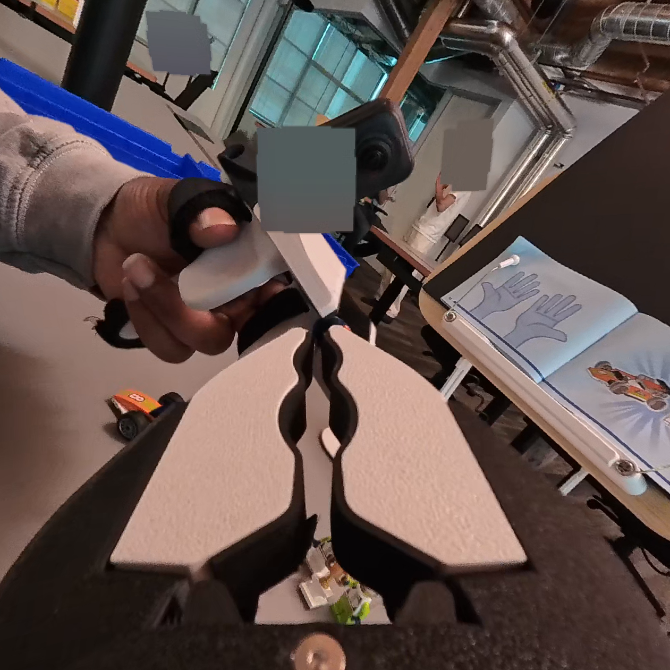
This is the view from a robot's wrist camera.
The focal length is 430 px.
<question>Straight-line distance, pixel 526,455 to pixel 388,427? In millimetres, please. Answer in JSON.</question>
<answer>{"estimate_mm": 2389}</answer>
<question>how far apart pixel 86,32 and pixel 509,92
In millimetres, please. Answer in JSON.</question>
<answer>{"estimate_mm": 5317}</answer>
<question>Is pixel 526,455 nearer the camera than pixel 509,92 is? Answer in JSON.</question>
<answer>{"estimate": true}</answer>
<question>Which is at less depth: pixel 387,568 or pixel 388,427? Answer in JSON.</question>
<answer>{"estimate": "pixel 387,568"}</answer>
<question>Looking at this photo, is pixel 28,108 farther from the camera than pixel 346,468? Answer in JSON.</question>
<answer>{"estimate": true}</answer>
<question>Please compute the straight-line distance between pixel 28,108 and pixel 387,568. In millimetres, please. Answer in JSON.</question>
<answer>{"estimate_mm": 647}</answer>
